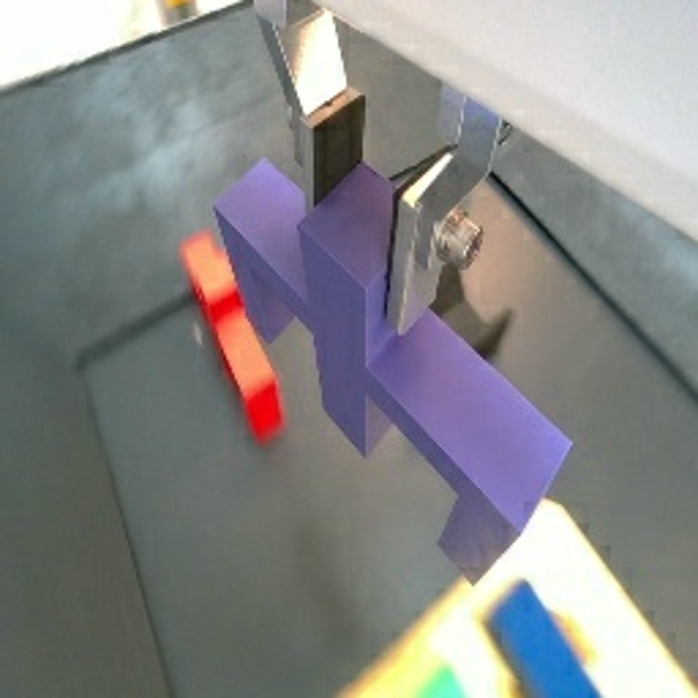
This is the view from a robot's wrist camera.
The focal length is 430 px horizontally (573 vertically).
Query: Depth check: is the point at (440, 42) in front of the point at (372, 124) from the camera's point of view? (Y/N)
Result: Y
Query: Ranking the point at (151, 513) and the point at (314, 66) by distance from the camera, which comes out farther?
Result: the point at (151, 513)
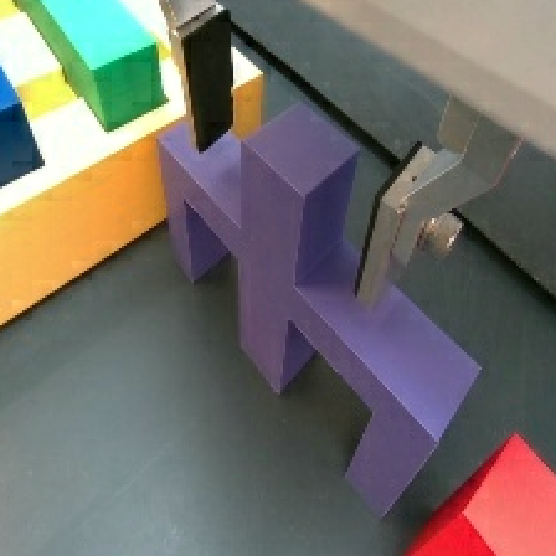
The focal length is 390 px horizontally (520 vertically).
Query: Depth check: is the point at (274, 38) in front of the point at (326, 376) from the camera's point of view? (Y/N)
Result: N
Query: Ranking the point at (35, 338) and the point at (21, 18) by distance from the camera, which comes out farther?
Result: the point at (21, 18)
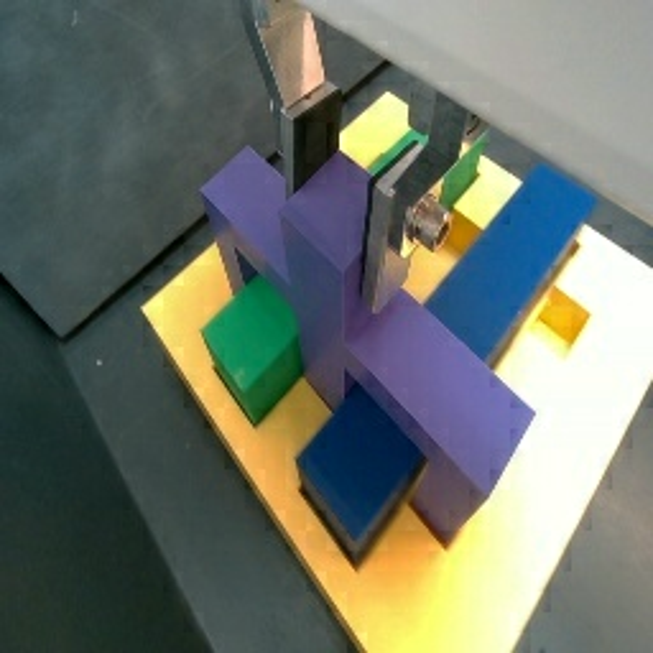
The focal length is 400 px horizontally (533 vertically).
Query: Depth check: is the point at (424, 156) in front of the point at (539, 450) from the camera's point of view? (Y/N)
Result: Y
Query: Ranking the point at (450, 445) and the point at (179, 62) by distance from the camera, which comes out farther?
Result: the point at (179, 62)
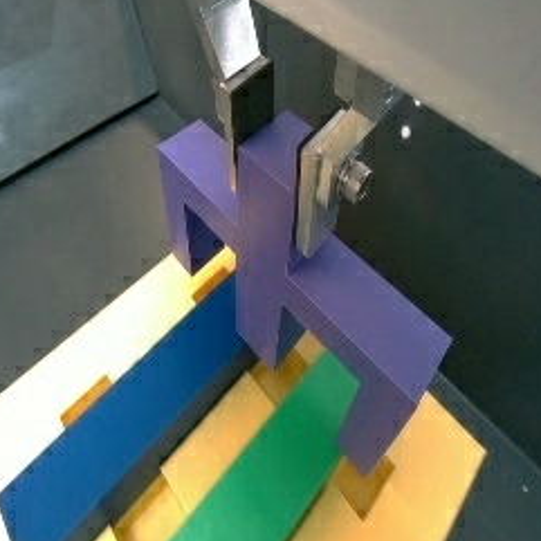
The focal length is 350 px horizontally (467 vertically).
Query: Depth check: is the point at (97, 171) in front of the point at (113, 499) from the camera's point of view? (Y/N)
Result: N
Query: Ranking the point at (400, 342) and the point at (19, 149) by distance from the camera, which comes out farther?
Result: the point at (19, 149)
